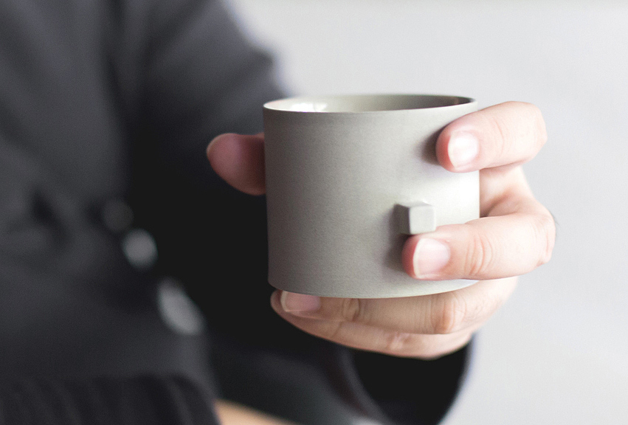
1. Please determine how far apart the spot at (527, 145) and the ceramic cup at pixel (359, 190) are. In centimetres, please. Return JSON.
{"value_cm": 7.6}
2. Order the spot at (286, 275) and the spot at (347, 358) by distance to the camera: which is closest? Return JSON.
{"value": "spot at (286, 275)"}
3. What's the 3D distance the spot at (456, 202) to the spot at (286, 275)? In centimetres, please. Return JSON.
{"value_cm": 6.6}
